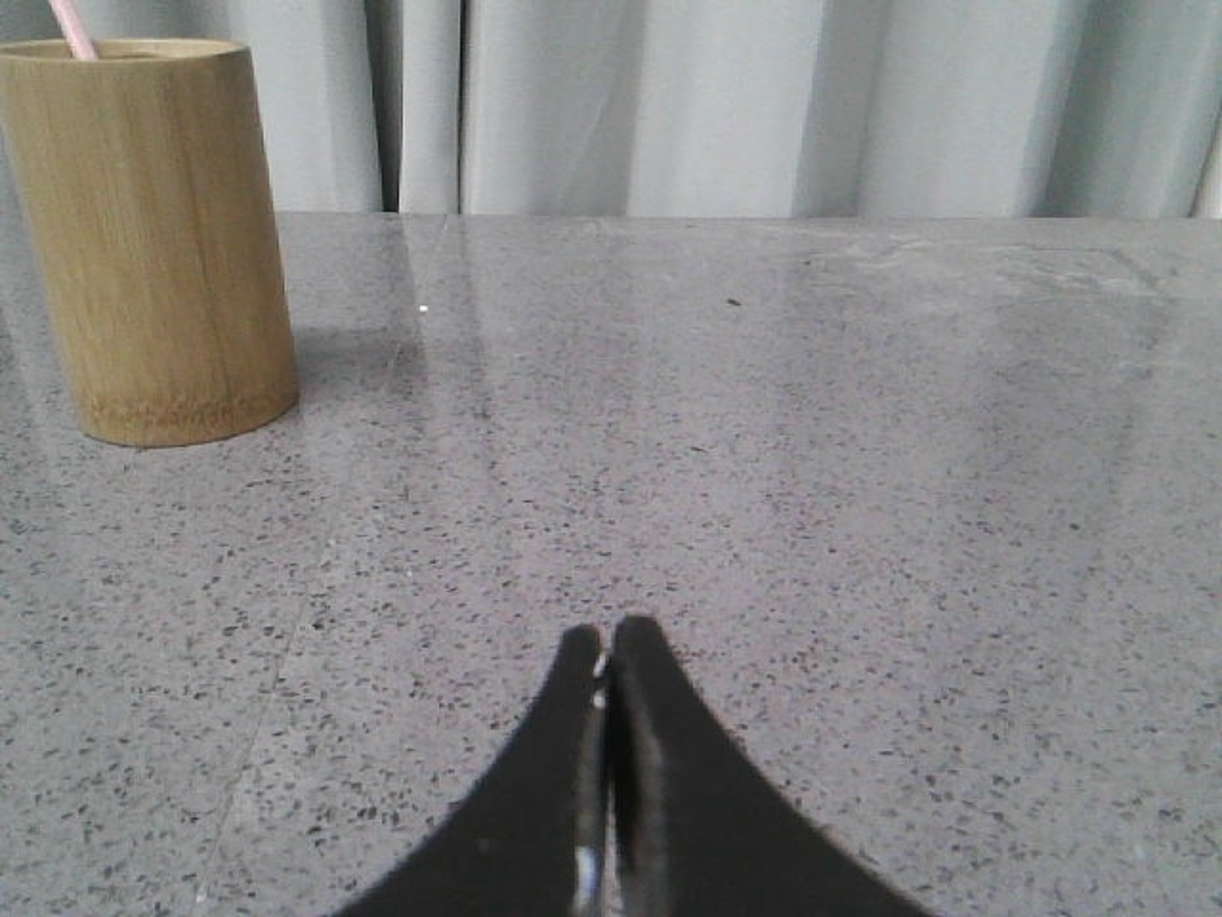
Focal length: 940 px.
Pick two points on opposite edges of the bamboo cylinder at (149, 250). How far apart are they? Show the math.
Actual span ≈ 14.7 cm
Edge pixels: (118, 40), (178, 444)
Apparent span = sqrt((178 - 118)^2 + (444 - 40)^2) = 408 px
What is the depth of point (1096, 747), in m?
0.217
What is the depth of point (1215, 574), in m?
0.282
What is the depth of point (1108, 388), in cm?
40.5
